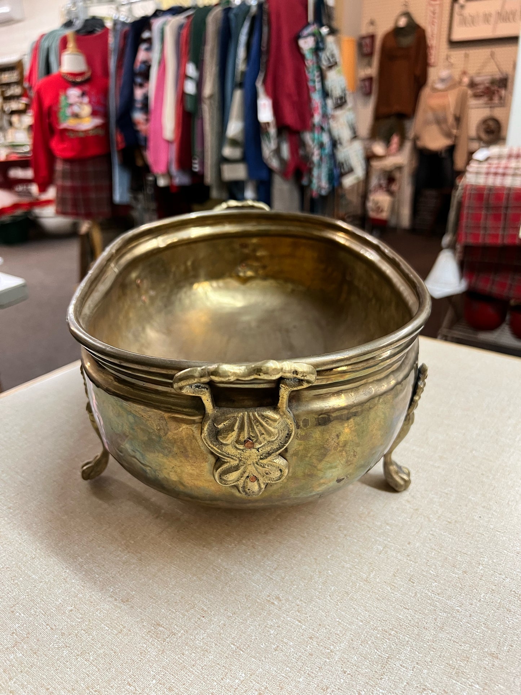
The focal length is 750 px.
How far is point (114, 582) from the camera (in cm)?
158.9
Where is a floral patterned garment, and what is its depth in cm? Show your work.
Position in the image: (318, 114)
Endpoints: (310, 24), (323, 194)
Apparent size = sqrt((323 - 310)^2 + (194 - 24)^2) = 170 px
Real size ≈ 68.0 cm
Distance from the camera = focal length * real size / apparent size = 750 * 68.0 / 170 = 300.0 cm
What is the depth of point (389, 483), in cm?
175.8
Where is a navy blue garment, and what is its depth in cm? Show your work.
Position in the image: (130, 76)
Endpoints: (127, 146), (146, 17)
Apparent size = sqrt((146 - 127)^2 + (146 - 17)^2) = 130 px
Real size ≈ 58.0 cm
Distance from the camera = focal length * real size / apparent size = 750 * 58.0 / 130 = 334.6 cm
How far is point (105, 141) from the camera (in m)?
3.515
